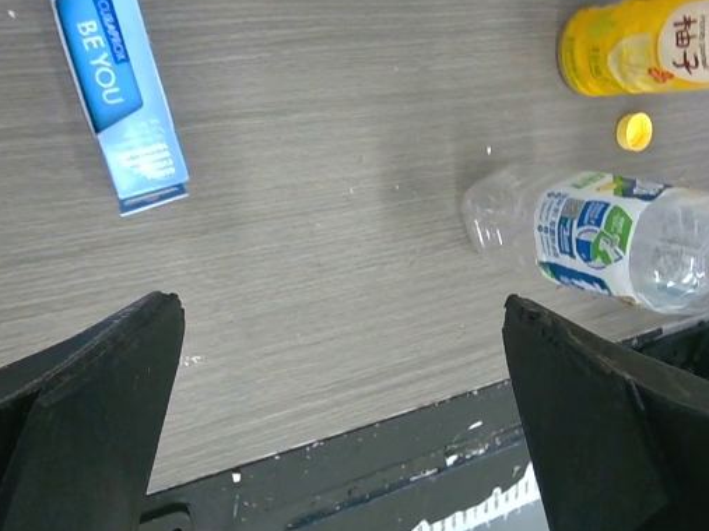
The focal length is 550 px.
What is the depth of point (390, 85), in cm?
36.3
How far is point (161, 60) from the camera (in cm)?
30.2
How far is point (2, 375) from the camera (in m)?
0.090
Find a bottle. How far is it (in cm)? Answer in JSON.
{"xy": [666, 248], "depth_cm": 26.3}
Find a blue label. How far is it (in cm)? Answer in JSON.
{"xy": [88, 16], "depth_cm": 26.2}
